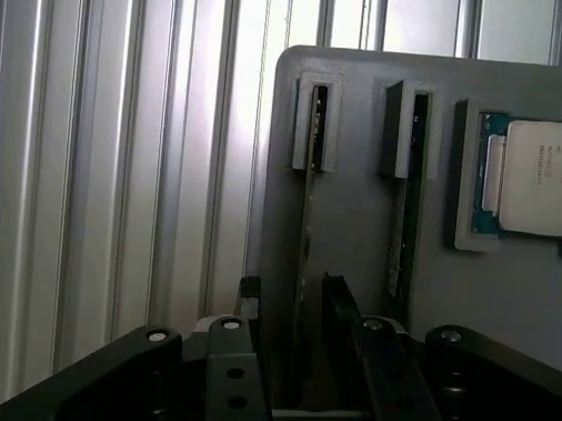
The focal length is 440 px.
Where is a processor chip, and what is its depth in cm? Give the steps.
Pixel: (553, 177)
Edges: (547, 236), (559, 122)
Apparent size = √((559 − 547)² + (236 − 122)²) = 115 px
True size ≈ 4.2 cm
Distance from the camera = focal length × true size / apparent size = 440 × 4.2 / 115 = 16.1 cm
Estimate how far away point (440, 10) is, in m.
0.182
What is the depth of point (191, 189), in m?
0.187
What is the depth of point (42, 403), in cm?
7.4
